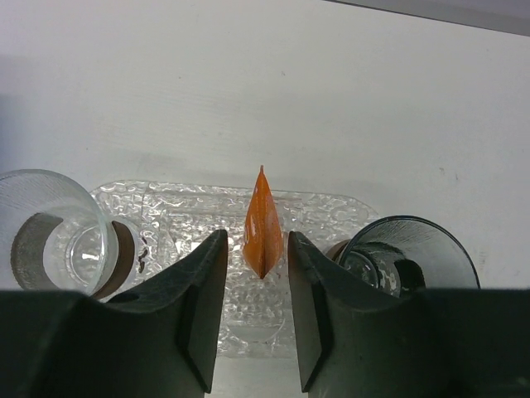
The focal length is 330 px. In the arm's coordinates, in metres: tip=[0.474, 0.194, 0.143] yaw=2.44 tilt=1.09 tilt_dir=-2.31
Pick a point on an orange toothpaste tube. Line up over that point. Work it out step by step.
Orange toothpaste tube: at (263, 225)
Going straight down, the gripper lands at: (256, 238)
Gap right in the image ≈ 0.002 m
Gap up in the image ≈ 0.004 m
Image right, in the arm's axes = (cos(yaw), sin(yaw)) = (cos(2.44), sin(2.44)) = (-0.764, 0.645)
Image up, in the arm's axes = (-sin(yaw), cos(yaw)) = (-0.645, -0.764)
Move = gap right * image right + gap up * image up = 0.002 * (-0.764, 0.645) + 0.004 * (-0.645, -0.764) = (-0.004, -0.002) m
Goal = tip + move = (0.474, 0.194) + (-0.004, -0.002) = (0.470, 0.192) m
Length of the move = sqrt((-0.004)^2 + (-0.002)^2) = 0.004 m
Lined up before the move (within 0.02 m)? 0.004 < 0.02, so yes
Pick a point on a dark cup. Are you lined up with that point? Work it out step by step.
Dark cup: at (406, 253)
Going straight down, the gripper lands at: (256, 238)
Gap right in the image ≈ 0.106 m
Gap up in the image ≈ -0.002 m
Image right, in the arm's axes = (cos(yaw), sin(yaw)) = (cos(2.44), sin(2.44)) = (-0.764, 0.645)
Image up, in the arm's axes = (-sin(yaw), cos(yaw)) = (-0.645, -0.764)
Move = gap right * image right + gap up * image up = 0.106 * (-0.764, 0.645) + (-0.002) * (-0.645, -0.764) = (-0.080, 0.070) m
Goal = tip + move = (0.474, 0.194) + (-0.080, 0.070) = (0.394, 0.264) m
Length of the move = sqrt((-0.080)^2 + 0.070^2) = 0.106 m
Lined up (within 0.02 m)? 0.106 >= 0.02, so no
